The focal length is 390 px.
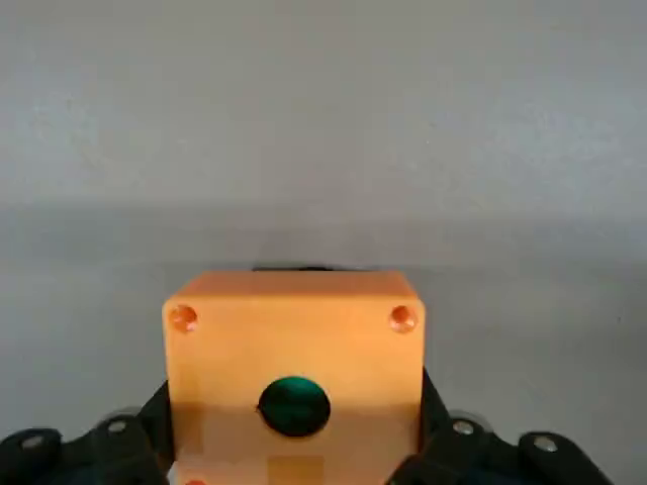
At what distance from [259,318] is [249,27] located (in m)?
0.146

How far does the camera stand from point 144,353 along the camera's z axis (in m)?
0.210

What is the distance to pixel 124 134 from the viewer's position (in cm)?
19.4

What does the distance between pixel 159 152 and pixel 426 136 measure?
5.25 inches

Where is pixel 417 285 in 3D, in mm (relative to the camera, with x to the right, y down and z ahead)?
(48, 19, 205)

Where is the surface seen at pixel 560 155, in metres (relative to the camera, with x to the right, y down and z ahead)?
(0.118, -0.047, 0.195)

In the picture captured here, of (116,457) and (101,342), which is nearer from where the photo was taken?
(116,457)

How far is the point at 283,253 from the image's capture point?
0.203 meters

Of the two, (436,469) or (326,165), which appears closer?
(436,469)

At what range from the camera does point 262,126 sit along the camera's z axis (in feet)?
0.635

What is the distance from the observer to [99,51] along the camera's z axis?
189 millimetres

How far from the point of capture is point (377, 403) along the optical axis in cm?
12.0

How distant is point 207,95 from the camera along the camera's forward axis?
19.1cm

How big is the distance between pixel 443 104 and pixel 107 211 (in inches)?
6.98

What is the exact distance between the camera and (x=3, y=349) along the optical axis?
0.689 feet

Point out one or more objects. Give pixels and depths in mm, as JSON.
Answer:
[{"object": "orange button box", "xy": [227, 355], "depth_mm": 118}, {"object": "green button", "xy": [293, 406], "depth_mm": 121}]

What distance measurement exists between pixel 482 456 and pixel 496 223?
13.6 cm

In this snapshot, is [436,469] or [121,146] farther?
[121,146]
